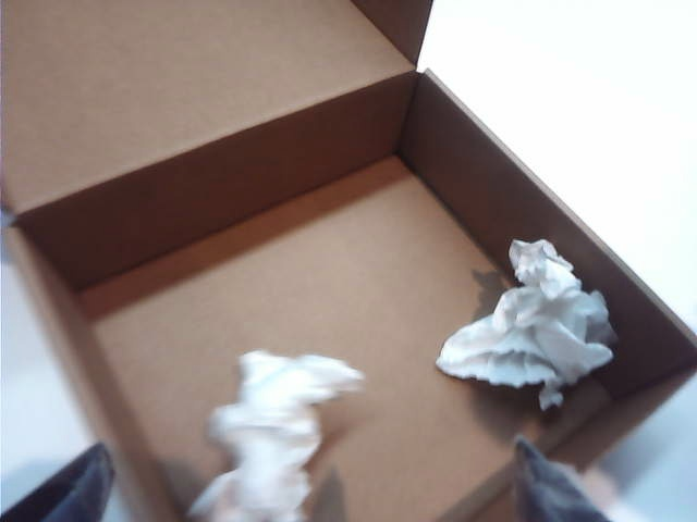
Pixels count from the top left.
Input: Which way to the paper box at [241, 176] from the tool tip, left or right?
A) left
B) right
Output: A
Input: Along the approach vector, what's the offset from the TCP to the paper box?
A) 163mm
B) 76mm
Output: A
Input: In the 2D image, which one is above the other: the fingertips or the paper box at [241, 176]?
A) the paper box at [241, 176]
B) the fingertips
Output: A
